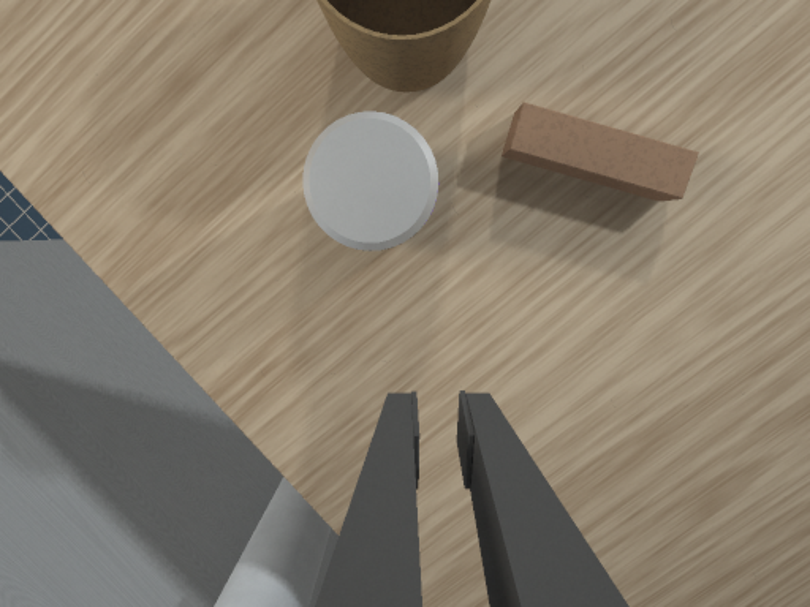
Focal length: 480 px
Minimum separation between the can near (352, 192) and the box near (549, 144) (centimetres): 5.4
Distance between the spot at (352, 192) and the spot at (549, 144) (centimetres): 15.2
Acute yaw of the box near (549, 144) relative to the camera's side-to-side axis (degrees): 16
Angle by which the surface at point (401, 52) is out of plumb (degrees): 0
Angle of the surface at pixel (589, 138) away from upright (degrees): 90
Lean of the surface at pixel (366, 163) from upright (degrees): 90
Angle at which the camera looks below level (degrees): 81
